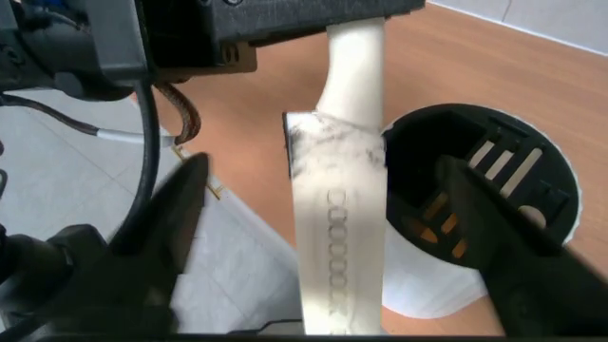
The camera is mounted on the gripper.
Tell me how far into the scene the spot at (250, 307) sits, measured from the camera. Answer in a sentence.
Seen from the camera, the spot at (250, 307) lies at a depth of 119.1 centimeters.
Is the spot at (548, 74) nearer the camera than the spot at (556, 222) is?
no
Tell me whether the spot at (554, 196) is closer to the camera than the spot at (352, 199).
no
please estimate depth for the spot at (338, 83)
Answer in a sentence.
From the lens, the spot at (338, 83) is about 13.0 centimeters away.
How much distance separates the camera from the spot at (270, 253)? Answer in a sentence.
In camera coordinates, the spot at (270, 253) has a depth of 129.4 centimeters.
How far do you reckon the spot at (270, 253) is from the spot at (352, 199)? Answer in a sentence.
The straight-line distance between the spot at (270, 253) and the spot at (352, 199) is 122.1 centimeters.
